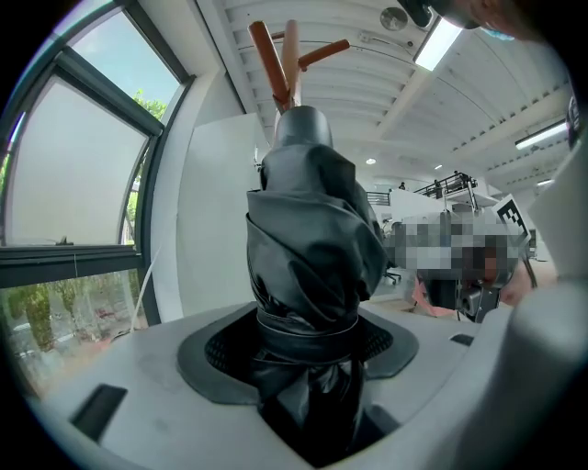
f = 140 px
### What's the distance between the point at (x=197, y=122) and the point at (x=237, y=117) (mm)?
315 mm

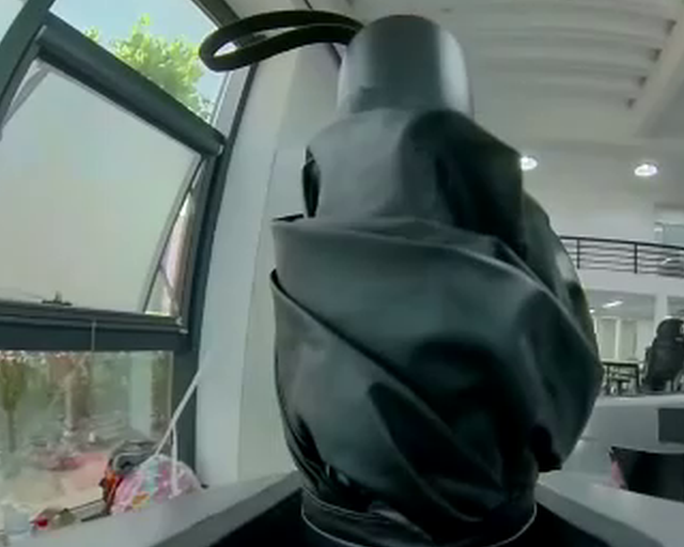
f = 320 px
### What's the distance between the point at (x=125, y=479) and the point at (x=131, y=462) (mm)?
65 mm

